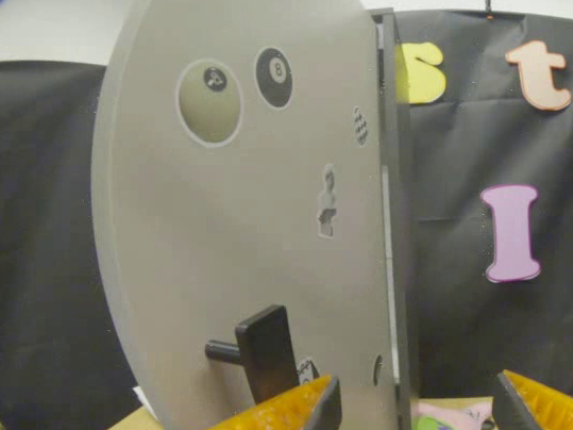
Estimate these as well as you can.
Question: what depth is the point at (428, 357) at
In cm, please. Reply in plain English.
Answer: 94.3 centimetres, roughly.

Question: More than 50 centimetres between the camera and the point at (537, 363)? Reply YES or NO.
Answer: YES

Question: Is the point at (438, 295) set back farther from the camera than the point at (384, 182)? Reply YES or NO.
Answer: YES

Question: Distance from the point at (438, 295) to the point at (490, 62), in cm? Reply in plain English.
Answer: Roughly 86.9 centimetres in a straight line.

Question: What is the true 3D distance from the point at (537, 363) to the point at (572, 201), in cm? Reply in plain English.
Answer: Roughly 61.9 centimetres.

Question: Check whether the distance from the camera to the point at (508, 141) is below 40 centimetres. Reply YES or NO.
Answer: NO

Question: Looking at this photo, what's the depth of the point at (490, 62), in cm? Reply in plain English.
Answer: The camera is 86.4 centimetres from the point at (490, 62).

